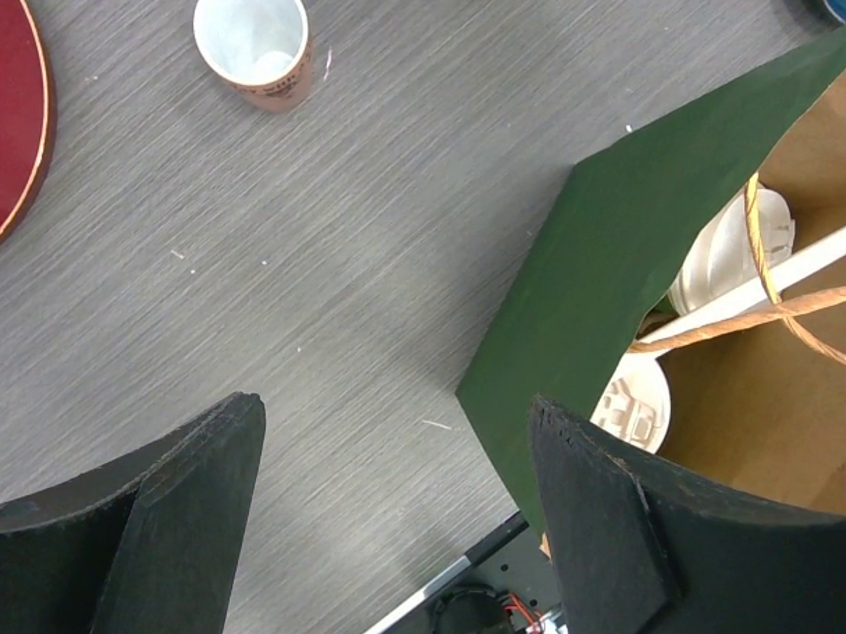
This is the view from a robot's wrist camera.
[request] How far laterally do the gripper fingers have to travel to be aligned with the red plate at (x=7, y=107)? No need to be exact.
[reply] Left 291 mm.
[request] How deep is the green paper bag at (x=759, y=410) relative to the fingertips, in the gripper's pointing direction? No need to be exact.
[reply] Approximately 70 mm.
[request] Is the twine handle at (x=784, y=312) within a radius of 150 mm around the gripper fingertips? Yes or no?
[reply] Yes.
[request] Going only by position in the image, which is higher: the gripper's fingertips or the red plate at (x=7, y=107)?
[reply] The red plate at (x=7, y=107).
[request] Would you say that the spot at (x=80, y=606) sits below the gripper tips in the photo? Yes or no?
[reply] Yes.
